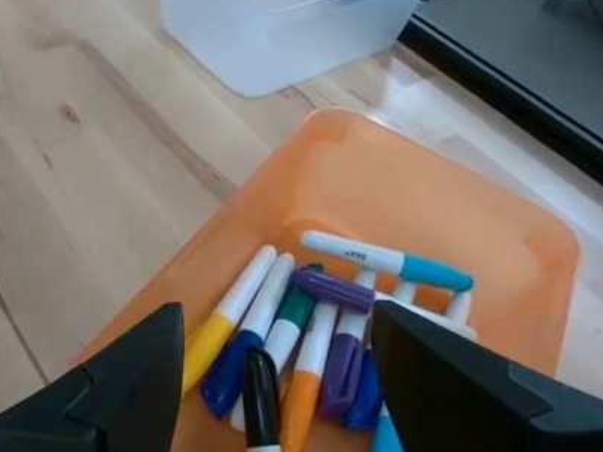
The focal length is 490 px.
Question: Robot, is the green cap under 20 centimetres from your finger tips? True or false?
Answer: True

Question: Lateral offset direction of the orange bin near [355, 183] relative to the TCP: left or right?
Answer: Right

Question: What's the forward offset of the orange bin from the fingertips along the tool axis?
Answer: Approx. 15.3 centimetres

